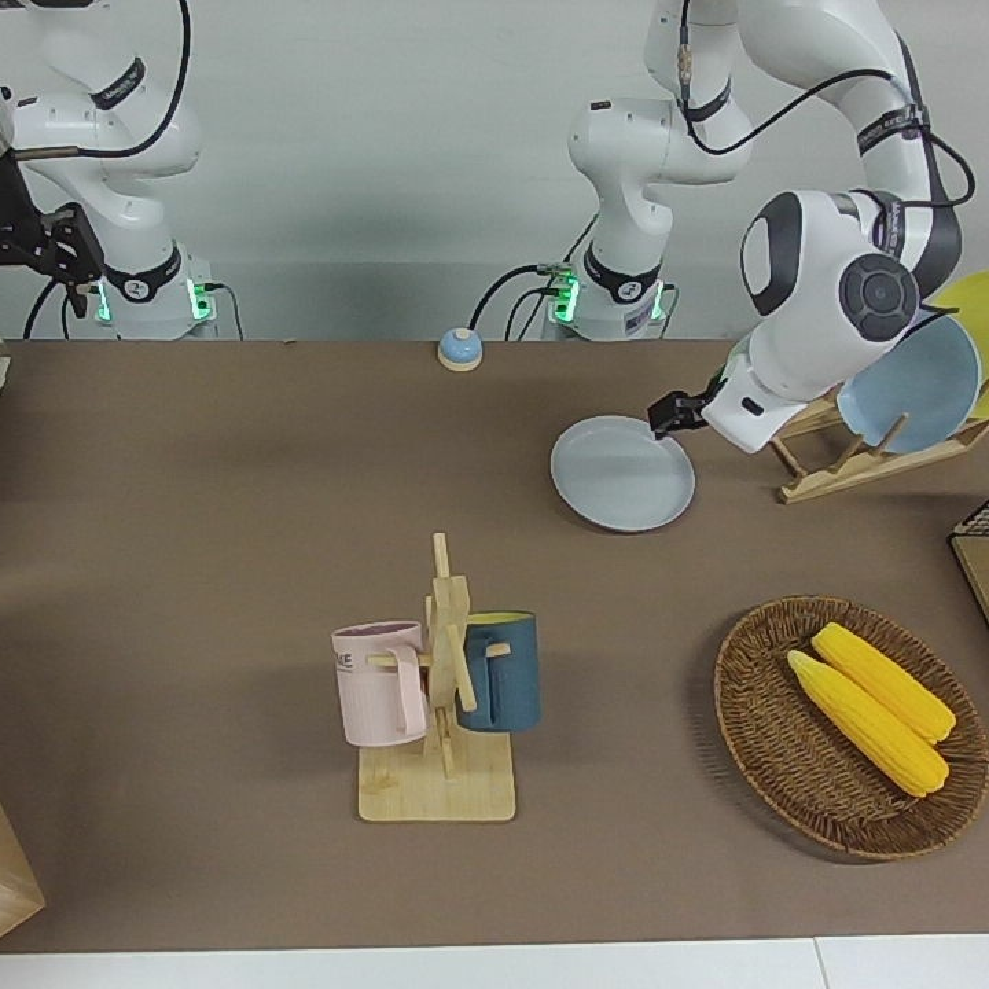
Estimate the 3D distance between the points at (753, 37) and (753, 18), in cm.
1.7
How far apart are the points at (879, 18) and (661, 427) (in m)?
0.42
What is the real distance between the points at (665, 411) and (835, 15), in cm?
38.9
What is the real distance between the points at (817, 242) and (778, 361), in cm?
10.6
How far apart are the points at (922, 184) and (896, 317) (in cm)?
16.9
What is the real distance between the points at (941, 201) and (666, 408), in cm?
30.7
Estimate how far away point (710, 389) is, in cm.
89.0
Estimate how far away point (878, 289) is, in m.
0.68
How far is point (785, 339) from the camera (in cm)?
73.9
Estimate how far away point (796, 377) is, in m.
0.76
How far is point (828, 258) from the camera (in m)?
0.70
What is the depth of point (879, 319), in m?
0.67
